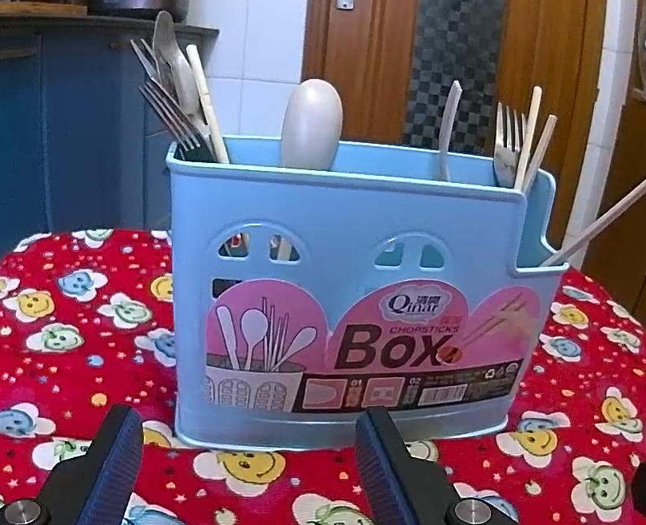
The camera sees pixel (96, 73) at a depth of 79 cm.
For pixel (596, 483) versus pixel (272, 84), the deeper object is pixel (272, 84).
Pixel (560, 411) appears at a camera distance of 28 cm.
Measured point to point, pixel (560, 411) and pixel (366, 192) are 21 cm apart.
Between pixel (397, 463) and pixel (366, 192), the nearer to the camera turns out to be pixel (397, 463).
The actual distance between pixel (272, 84) and pixel (397, 463) is close to 141 cm.
As the crow flies, pixel (596, 483) to pixel (588, 435) is 3 cm.
